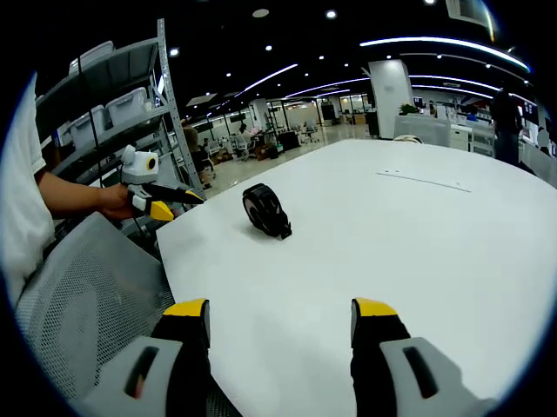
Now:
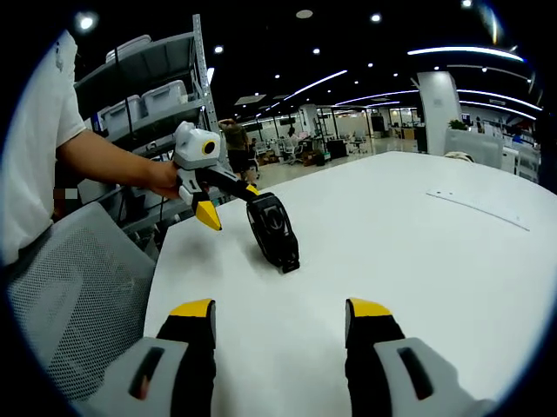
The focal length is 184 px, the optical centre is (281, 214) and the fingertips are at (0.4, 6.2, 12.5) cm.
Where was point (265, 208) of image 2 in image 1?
[263, 194]
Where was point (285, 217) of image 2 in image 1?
[277, 200]
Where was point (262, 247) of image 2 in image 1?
[262, 224]
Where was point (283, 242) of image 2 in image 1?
[276, 218]
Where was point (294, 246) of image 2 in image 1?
[285, 219]
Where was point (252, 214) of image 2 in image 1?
[252, 200]
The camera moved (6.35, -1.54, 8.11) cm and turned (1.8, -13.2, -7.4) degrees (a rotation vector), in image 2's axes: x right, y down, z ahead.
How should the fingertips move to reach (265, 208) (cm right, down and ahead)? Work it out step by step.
Same point in image 1: (263, 194)
Lens distortion: small
Corrected for the turn = (263, 194) rotated by (-1.8, 13.2, 7.4) degrees = (308, 200)
Shift in x = 308 − 265 = 43 px
Pixels from centre = 308 − 281 = 27 px
Depth = (focal length × move right − pixels from centre × move ahead) / shift = (184 × 6.35 − 27 × 8.11) / 43 = (1168.4 − 218.97) / 43 = 949.43 / 43 = 22.1 cm
Right of the camera = (x − centre x) × depth / focal length = (265 − 281) × 22.1 / 184 = -1.9 cm
Down from the camera = (y − centre y) × depth / focal length = (208 − 214) × 22.1 / 184 = -0.7 cm
From the fingertips = (right, down, depth) − fingertips = (-1.9, -0.7, 22.1) − (0.4, 6.2, 12.5) = (-2.3, -6.9, 9.6) cm
Would the fingertips close on that exact spot? no
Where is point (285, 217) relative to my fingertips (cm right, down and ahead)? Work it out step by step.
Same point in image 1: (277, 200)
Lens distortion: small
Corrected for the turn = (277, 200) rotated by (-1.8, 13.2, 7.4) degrees = (321, 208)
Shift in x = 321 − 285 = 36 px
Pixels from centre = 321 − 281 = 40 px
Depth = (focal length × move right − pixels from centre × move ahead) / shift = (184 × 6.35 − 40 × 8.11) / 36 = (1168.4 − 324.4) / 36 = 844 / 36 = 23.4 cm
Right of the camera = (x − centre x) × depth / focal length = (285 − 281) × 23.4 / 184 = 0.5 cm
Down from the camera = (y − centre y) × depth / focal length = (217 − 214) × 23.4 / 184 = 0.4 cm
From the fingertips = (right, down, depth) − fingertips = (0.5, 0.4, 23.4) − (0.4, 6.2, 12.5) = (0.1, -5.8, 10.9) cm
Would the fingertips close on that exact spot? no
